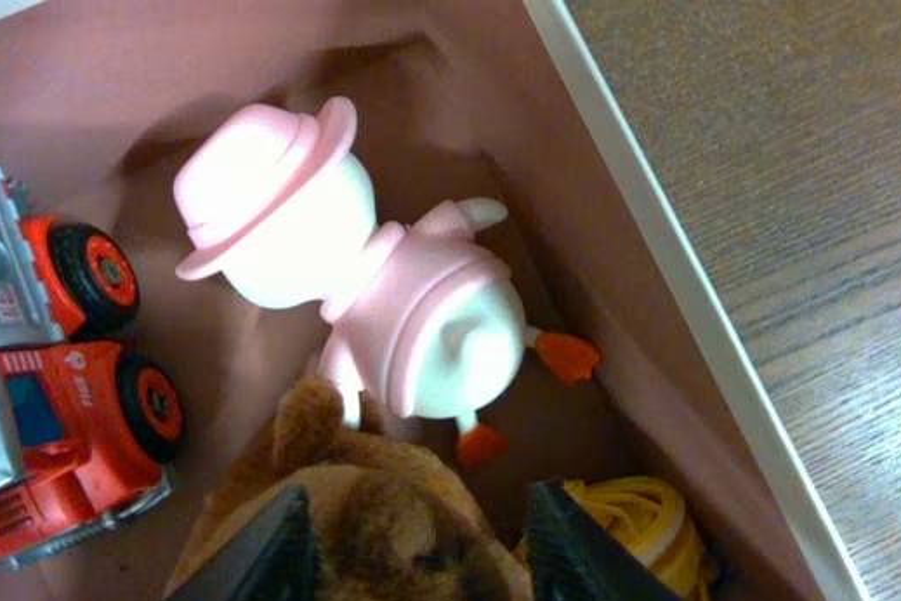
> Where does the brown plush @ (419, 567) lie vertically with respect to the gripper's line of approach, according to the wrist camera? [meters] Use signs: + is down.
0.006
